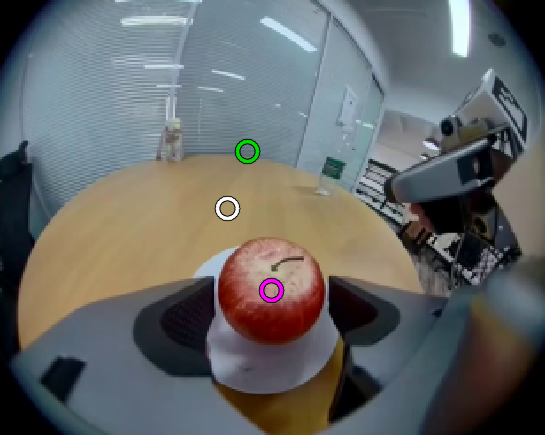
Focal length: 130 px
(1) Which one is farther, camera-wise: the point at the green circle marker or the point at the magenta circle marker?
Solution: point at the green circle marker
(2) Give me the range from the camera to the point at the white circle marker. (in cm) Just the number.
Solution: 24.1
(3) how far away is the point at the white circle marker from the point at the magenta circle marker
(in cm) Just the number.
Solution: 20.7
